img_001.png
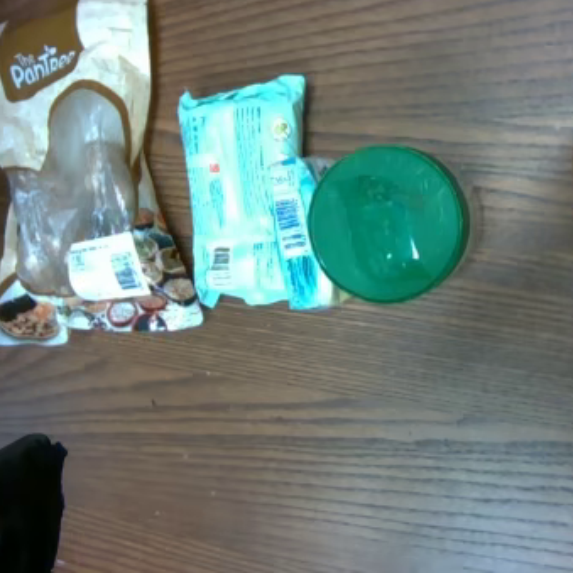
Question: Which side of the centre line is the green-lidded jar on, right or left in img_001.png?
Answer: right

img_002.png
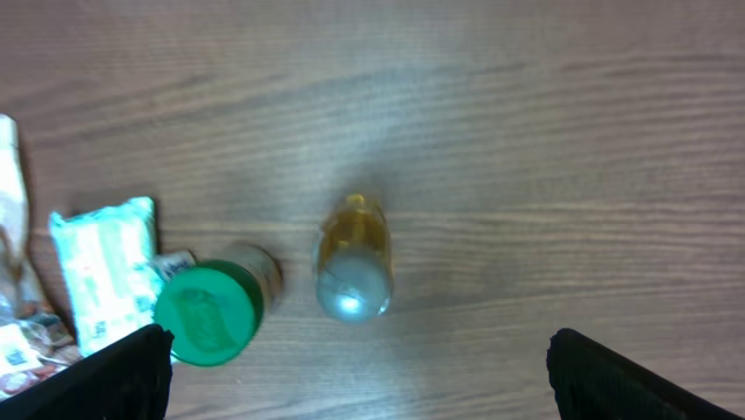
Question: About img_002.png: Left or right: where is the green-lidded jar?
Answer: left

